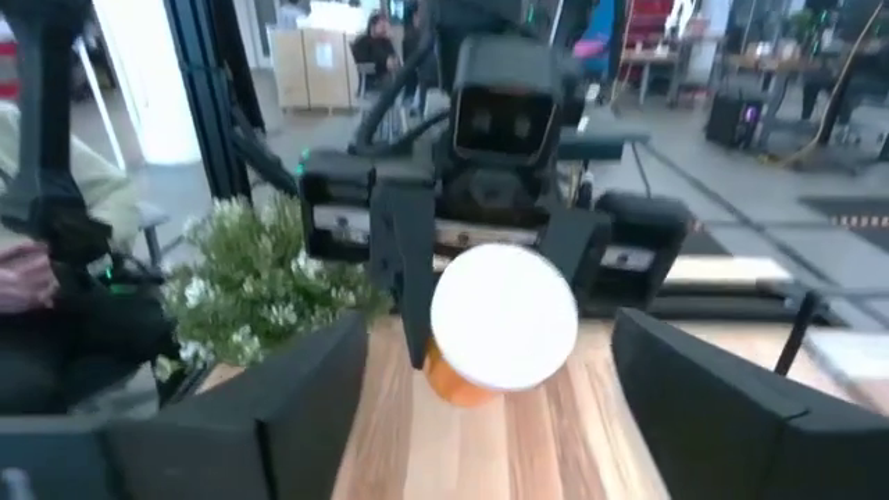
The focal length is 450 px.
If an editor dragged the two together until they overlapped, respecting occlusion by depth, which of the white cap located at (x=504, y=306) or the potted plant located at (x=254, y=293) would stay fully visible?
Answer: The white cap.
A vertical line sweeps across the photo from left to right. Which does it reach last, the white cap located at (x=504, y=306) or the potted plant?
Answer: The white cap.
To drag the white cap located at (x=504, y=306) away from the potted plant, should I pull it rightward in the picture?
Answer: Yes.
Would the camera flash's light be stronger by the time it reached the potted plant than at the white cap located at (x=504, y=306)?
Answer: No.
